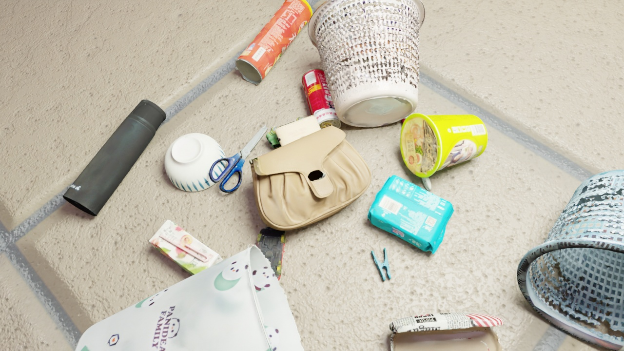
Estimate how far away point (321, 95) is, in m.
0.870
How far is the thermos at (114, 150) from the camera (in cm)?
87.9
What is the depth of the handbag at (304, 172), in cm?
77.1
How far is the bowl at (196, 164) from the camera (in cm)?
85.2
